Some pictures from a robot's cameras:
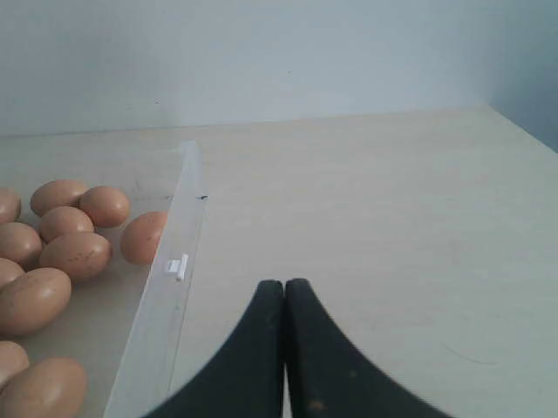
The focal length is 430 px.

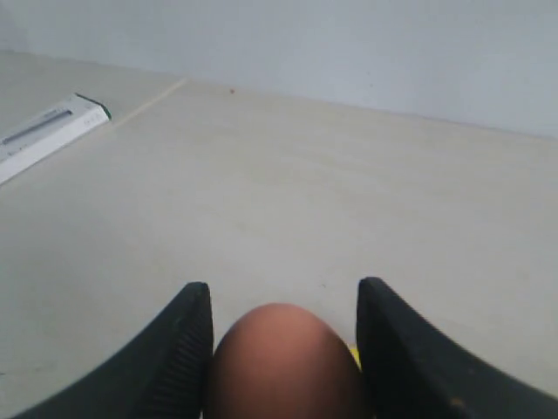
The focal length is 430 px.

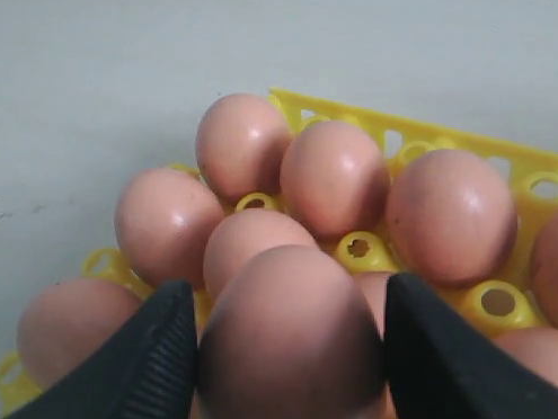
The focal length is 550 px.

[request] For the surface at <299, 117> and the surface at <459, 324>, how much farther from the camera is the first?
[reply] 17.7 cm
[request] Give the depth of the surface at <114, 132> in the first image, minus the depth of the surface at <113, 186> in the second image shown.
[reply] 16.5 cm
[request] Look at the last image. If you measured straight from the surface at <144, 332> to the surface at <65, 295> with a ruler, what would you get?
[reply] 11.2 cm
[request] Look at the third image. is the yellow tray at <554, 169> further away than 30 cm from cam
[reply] no
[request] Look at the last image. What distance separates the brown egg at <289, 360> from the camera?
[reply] 9.9 cm
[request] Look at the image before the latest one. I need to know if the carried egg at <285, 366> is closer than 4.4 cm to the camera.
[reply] no
